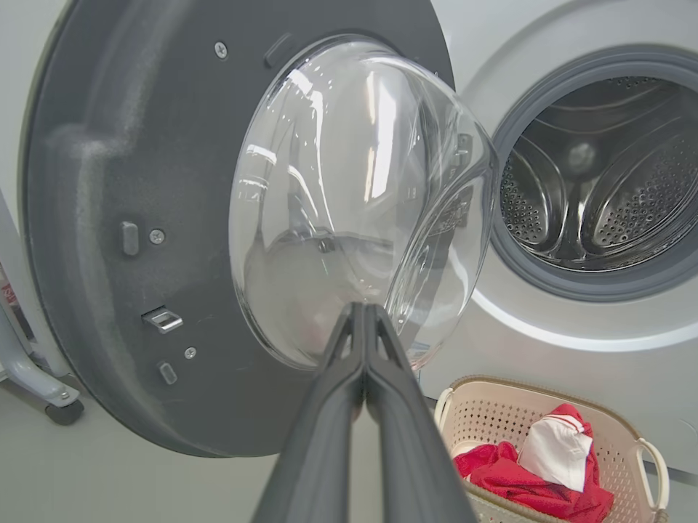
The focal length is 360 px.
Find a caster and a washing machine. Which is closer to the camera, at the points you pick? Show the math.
Caster: pixel (65, 415), depth ≈ 69.8 cm
Washing machine: pixel (177, 333), depth ≈ 20.1 cm
Comparison: 20.1 < 69.8
Closer to the camera: washing machine
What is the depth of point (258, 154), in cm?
20.6
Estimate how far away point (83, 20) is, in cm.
13.5
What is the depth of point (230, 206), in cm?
20.7
